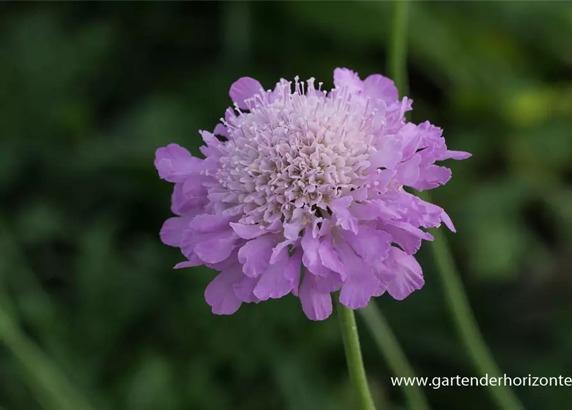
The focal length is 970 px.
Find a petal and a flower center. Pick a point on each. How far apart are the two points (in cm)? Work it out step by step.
Petal: pixel (356, 279), depth ≈ 14.3 cm
Flower center: pixel (295, 152), depth ≈ 15.4 cm
Difference across the image ≈ 2.1 cm
Depth difference = 15.4 − 14.3 = 1.1 cm
Distance = √(difference across the image² + depth difference²) = √(2.1² + 1.1²) = 2.4 cm
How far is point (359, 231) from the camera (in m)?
0.146
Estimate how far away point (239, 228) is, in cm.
14.7
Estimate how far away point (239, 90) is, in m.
0.169
